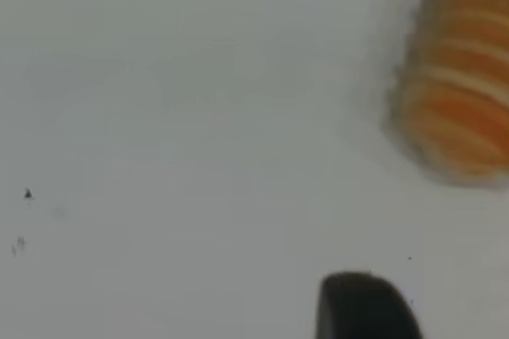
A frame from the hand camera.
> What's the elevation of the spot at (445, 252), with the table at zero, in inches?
~0.0 inches.
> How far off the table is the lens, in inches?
~18.4 inches.
